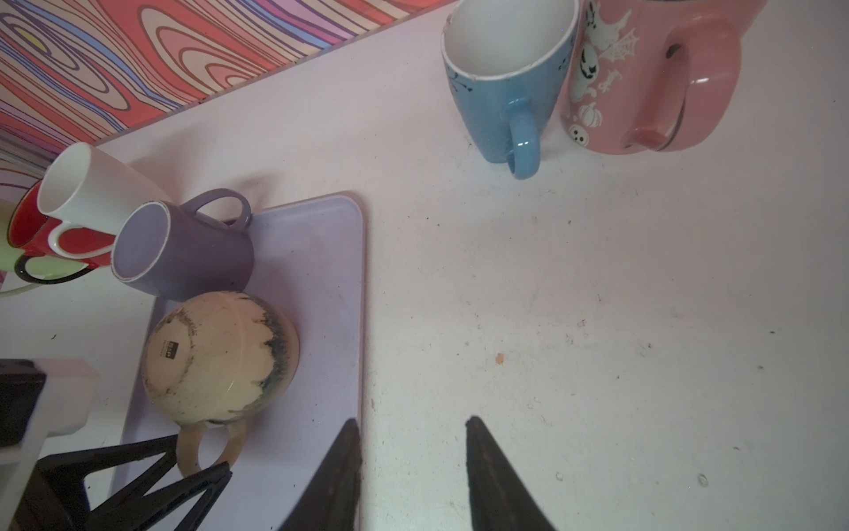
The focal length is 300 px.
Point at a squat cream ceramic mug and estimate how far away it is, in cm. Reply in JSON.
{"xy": [219, 362], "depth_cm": 21.2}
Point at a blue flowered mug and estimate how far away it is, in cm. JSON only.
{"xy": [508, 41], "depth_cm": 22.3}
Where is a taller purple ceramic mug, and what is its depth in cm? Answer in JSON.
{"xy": [181, 255], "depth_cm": 26.4}
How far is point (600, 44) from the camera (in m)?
0.173
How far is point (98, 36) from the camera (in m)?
0.412
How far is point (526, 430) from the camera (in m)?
0.208
